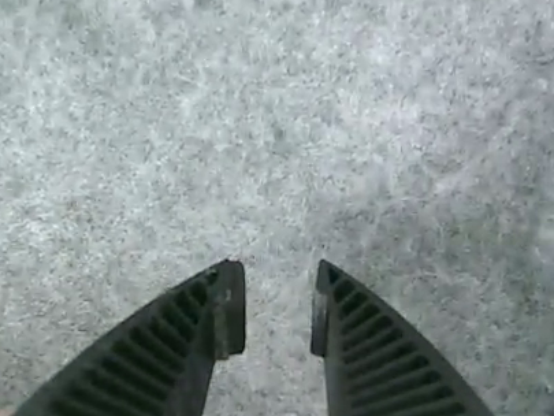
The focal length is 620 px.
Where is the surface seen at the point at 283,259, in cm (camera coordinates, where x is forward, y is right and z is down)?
(18.1, 0.2, 1.5)

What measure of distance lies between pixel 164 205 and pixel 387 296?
0.072m

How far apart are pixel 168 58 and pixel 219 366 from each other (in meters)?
0.091

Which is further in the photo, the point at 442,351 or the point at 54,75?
the point at 442,351

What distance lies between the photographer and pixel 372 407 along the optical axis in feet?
0.304

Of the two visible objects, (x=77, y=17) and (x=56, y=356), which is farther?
(x=56, y=356)

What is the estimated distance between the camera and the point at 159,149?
17.0 cm

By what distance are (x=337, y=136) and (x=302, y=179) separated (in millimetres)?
16

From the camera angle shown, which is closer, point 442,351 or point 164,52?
point 164,52

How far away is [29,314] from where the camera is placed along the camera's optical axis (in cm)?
17.7

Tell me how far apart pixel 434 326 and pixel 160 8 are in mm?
123

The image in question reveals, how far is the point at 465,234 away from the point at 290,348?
6.3 cm

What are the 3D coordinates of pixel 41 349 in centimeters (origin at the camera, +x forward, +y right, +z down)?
(18.0, -6.7, 4.0)

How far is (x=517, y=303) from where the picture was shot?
7.58 inches

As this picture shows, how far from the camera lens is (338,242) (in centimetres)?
18.2

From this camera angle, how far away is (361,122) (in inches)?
6.85

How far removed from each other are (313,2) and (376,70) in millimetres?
26

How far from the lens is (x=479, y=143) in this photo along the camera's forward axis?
17.9 cm

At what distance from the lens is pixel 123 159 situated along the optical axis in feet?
0.556

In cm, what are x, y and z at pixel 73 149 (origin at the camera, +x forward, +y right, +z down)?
(16.8, -5.5, -1.6)

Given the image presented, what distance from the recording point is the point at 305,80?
0.169m
